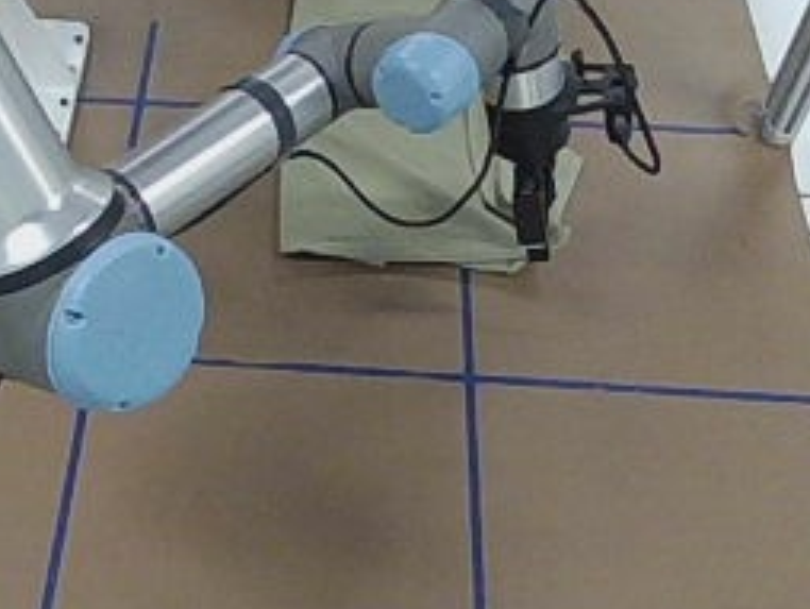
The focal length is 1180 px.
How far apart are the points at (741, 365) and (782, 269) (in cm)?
15.0
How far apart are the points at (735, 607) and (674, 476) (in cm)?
14.6
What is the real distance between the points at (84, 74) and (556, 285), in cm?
64.3
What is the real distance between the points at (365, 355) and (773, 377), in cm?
42.8
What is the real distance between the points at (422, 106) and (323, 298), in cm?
38.1
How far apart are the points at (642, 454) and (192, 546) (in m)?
0.460
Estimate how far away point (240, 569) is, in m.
1.105
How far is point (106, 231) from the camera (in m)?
0.724
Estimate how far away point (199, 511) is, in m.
1.141
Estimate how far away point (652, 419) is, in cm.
120.7
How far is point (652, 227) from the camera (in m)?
1.355
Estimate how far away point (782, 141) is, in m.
1.413
